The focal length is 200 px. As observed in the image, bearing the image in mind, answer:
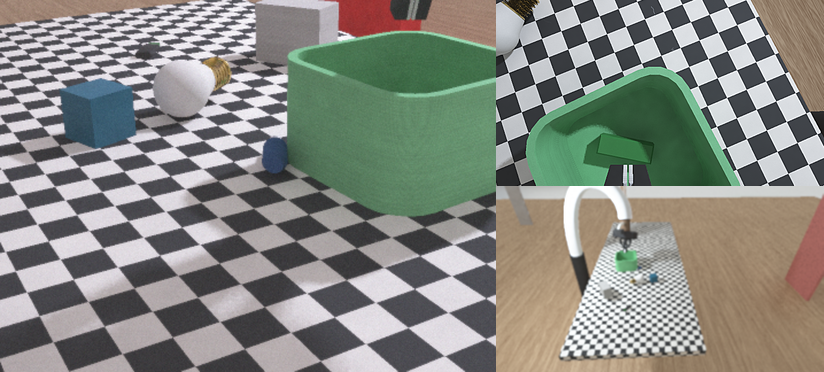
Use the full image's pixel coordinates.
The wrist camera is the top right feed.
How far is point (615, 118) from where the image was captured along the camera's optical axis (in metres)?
0.21

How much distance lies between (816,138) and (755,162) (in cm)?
6.9

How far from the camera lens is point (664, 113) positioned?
0.21 m

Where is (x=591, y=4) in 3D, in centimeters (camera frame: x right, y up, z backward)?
(-8.0, 10.2, -22.3)

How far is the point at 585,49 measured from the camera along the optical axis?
0.708 ft

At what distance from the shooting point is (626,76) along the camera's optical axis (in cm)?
14.7

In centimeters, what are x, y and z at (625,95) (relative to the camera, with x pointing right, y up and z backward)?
(-3.7, -0.3, -21.1)

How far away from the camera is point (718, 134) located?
22.2 centimetres

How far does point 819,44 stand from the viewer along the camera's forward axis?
3.086ft

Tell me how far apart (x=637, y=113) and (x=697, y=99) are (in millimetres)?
66

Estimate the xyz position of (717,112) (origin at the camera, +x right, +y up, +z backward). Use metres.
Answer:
(0.059, -0.020, -0.225)

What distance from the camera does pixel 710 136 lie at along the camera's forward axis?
0.488ft

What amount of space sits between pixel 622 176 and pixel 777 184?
0.19 m

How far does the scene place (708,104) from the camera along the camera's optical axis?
0.737 ft

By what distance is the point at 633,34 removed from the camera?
22.4 cm
